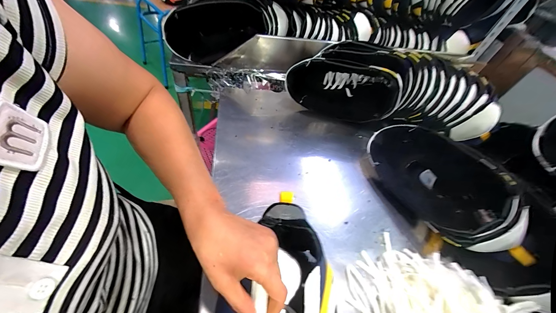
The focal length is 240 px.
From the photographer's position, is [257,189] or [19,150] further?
[257,189]

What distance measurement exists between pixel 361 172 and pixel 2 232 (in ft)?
1.52

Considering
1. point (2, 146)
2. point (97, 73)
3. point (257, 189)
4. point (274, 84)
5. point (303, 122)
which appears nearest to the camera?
point (2, 146)

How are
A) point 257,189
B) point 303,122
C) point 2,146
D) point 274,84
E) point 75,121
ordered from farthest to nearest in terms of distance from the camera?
1. point 274,84
2. point 303,122
3. point 257,189
4. point 75,121
5. point 2,146

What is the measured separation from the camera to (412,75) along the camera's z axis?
47.5 cm

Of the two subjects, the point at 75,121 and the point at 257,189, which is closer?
the point at 75,121

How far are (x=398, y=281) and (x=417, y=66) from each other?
0.40 meters

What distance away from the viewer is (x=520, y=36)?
598mm

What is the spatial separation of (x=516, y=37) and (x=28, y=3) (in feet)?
3.04

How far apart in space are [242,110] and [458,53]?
0.60m

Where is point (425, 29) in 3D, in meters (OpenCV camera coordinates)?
(0.408, -0.349, 0.651)

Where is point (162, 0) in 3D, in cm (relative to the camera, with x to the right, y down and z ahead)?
(-76.8, -103.3, 156.9)

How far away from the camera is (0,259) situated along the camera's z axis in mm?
132

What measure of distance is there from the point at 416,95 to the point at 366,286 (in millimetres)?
391

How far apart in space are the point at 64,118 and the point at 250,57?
1.527ft

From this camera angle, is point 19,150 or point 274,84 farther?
point 274,84

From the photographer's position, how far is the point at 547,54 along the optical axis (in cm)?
55.0

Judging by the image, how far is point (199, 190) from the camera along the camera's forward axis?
26.0 centimetres

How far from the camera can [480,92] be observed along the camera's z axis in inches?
19.07

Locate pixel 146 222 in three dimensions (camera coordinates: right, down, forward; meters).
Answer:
(-0.227, 0.113, 0.407)

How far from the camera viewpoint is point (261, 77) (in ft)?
2.00

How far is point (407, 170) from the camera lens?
466 mm

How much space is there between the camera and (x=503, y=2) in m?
0.56
